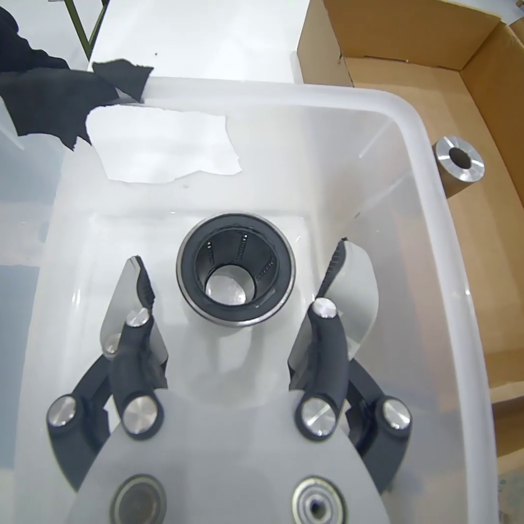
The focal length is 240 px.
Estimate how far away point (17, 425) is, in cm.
12.8
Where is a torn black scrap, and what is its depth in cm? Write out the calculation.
Location: (55, 102)
Edge pixels: (70, 69), (78, 137)
Size in the image = √((78 - 70)² + (137 - 69)²) = 68 px
Physical size ≈ 2.9 cm
Distance = focal length · physical size / size in the image = 240 · 2.9 / 68 = 10.2 cm
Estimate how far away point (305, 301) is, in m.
0.168
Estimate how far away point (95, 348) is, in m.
0.153
